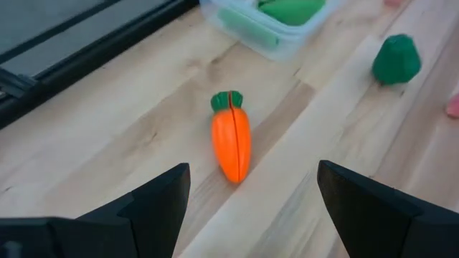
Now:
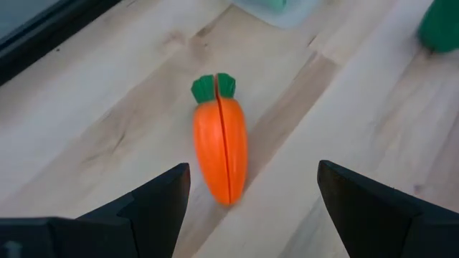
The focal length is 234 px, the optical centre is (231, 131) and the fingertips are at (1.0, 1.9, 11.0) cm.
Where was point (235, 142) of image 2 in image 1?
[243, 140]
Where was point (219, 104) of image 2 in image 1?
[233, 112]
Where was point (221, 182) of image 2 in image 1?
[233, 168]
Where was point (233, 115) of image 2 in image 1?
[242, 120]
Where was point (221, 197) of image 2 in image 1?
[232, 177]
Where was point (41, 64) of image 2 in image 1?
[90, 78]
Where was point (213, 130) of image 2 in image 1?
[227, 131]
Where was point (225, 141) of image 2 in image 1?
[237, 138]
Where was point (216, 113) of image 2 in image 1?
[230, 118]
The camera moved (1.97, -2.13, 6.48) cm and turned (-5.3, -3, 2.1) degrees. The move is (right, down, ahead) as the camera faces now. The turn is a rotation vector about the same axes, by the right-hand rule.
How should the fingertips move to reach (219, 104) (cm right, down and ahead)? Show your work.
Match in image 1: (233, 112)
Lens distortion: small
With the camera's turn undone = (233, 112) rotated by (5.3, 3, -2.1) degrees = (244, 90)
Shift in x = 244 − 219 = 25 px
Pixels from centre = 244 − 231 = 13 px
Depth = (focal length × move right − pixels from centre × move ahead) / shift = (234 × 1.97 − 13 × 6.48) / 25 = (460.98 − 84.24) / 25 = 376.74 / 25 = 15.1 cm
Right of the camera = (x − centre x) × depth / focal length = (219 − 231) × 15.1 / 234 = -0.8 cm
Down from the camera = (y − centre y) × depth / focal length = (104 − 131) × 15.1 / 234 = -1.7 cm
Offset = (right, down, depth) − fingertips = (-0.8, -1.7, 15.1) − (1.0, 1.9, 11.0) = (-1.8, -3.6, 4.1) cm
Would the fingertips close on that exact spot? no
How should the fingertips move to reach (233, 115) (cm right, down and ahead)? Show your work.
Match in image 1: (242, 120)
Lens distortion: small
With the camera's turn undone = (242, 120) rotated by (5.3, 3, -2.1) degrees = (254, 97)
Shift in x = 254 − 233 = 21 px
Pixels from centre = 254 − 231 = 23 px
Depth = (focal length × move right − pixels from centre × move ahead) / shift = (234 × 1.97 − 23 × 6.48) / 21 = (460.98 − 149.04) / 21 = 311.94 / 21 = 14.9 cm
Right of the camera = (x − centre x) × depth / focal length = (233 − 231) × 14.9 / 234 = 0.1 cm
Down from the camera = (y − centre y) × depth / focal length = (115 − 131) × 14.9 / 234 = -1.0 cm
Offset = (right, down, depth) − fingertips = (0.1, -1.0, 14.9) − (1.0, 1.9, 11.0) = (-0.9, -2.9, 3.9) cm
Would the fingertips close on that exact spot? no
